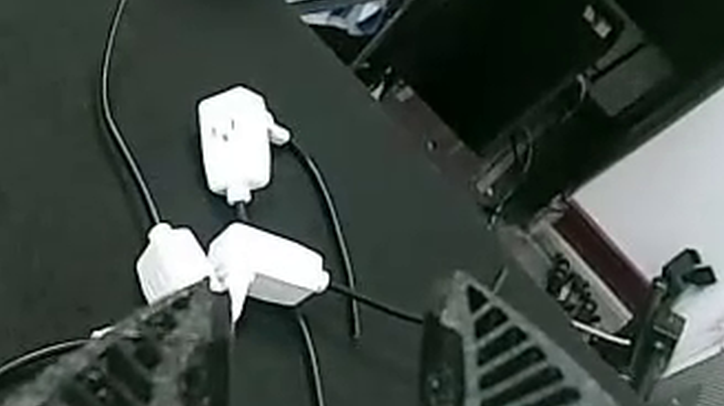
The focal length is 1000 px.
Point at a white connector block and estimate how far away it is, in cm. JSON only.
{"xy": [241, 131], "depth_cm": 48.9}
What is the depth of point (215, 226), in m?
0.472
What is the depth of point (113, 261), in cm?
42.9
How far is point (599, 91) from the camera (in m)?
1.639
